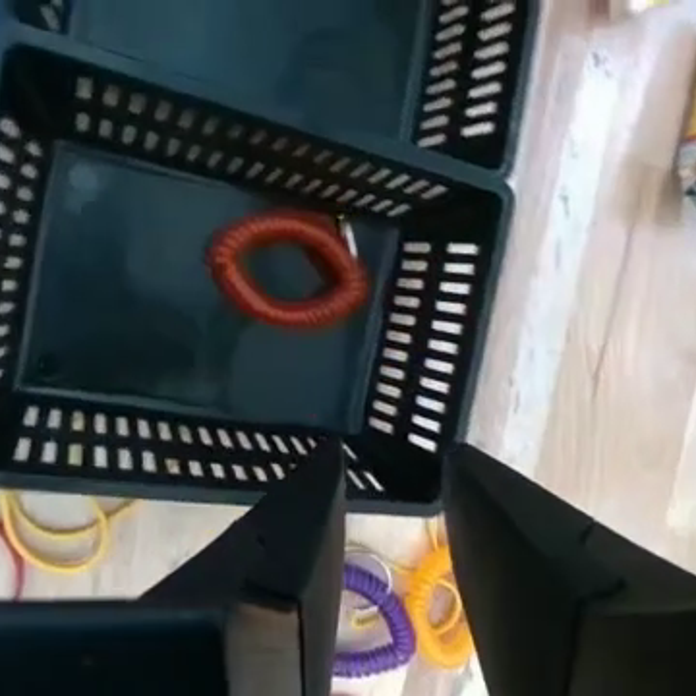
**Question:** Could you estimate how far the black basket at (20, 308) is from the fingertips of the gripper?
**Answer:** 5.7 inches

